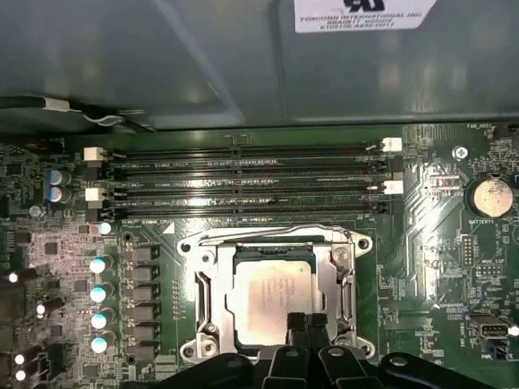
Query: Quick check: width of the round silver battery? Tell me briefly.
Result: It measures about 2.1 cm.
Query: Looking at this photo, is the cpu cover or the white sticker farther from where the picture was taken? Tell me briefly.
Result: The cpu cover is deeper.
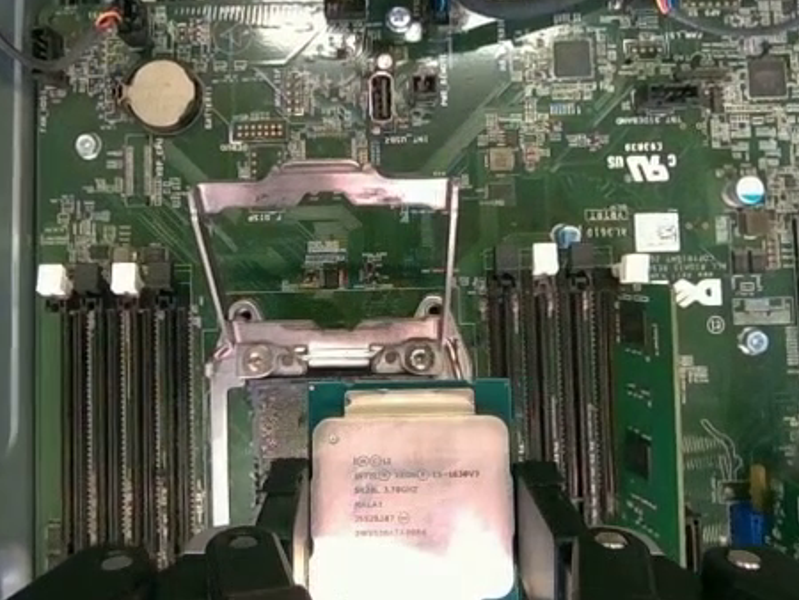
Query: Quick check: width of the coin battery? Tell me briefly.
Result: It measures about 2.3 cm.
